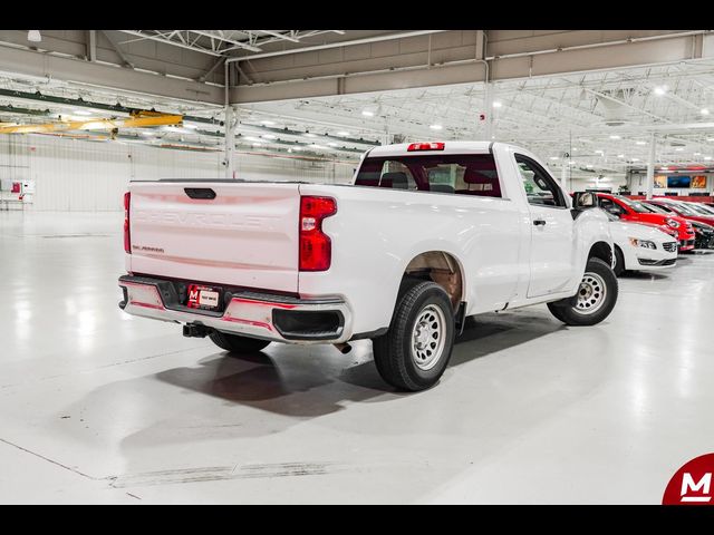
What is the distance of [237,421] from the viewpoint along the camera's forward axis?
3.84 m

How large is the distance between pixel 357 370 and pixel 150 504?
2.44 metres

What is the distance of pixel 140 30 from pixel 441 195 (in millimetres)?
13701

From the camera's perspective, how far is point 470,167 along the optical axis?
5.67m

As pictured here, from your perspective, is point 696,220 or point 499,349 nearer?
point 499,349

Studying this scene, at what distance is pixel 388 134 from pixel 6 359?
85.0 feet

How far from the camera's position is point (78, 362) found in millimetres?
5098

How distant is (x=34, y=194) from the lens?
37375 mm

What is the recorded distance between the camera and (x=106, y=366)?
16.5 feet

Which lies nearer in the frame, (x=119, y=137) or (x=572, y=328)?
(x=572, y=328)

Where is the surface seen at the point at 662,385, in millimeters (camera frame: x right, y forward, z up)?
(2224, 4730, -858)

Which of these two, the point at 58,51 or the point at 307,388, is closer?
the point at 307,388

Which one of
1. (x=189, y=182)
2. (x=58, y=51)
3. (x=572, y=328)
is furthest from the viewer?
(x=58, y=51)

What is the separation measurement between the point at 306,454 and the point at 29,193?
3691 centimetres

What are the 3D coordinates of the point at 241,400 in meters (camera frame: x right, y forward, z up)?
(-0.76, 4.25, -0.87)

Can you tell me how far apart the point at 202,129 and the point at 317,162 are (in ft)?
54.9

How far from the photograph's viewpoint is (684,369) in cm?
520

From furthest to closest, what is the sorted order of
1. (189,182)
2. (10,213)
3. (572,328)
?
(10,213) > (572,328) > (189,182)

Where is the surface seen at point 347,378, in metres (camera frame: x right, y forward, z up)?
(-0.07, 4.81, -0.82)

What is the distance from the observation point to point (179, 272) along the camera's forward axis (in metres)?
4.24

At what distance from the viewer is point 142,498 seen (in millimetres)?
2824

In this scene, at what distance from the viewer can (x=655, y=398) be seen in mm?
4395

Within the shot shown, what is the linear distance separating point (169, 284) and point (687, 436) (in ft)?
10.8
